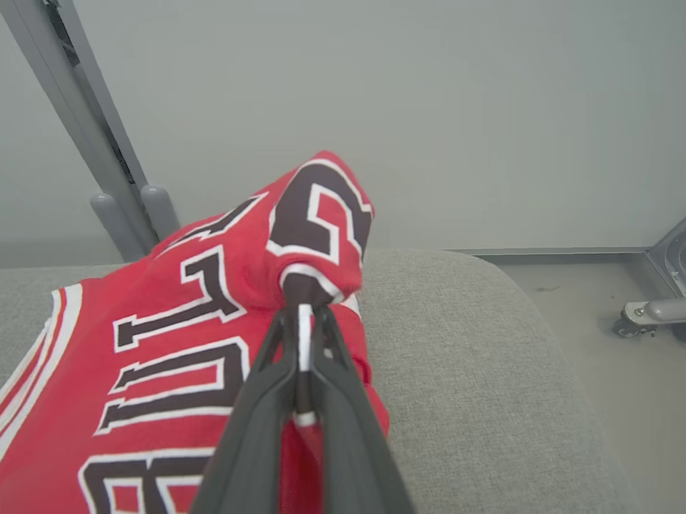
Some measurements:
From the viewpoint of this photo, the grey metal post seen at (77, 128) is 17 inches away.
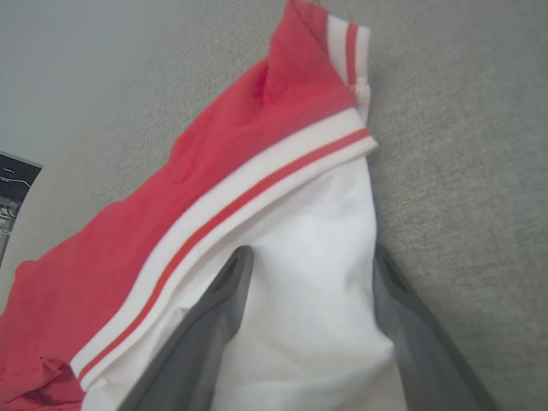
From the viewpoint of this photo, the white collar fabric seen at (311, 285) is 4 inches away.
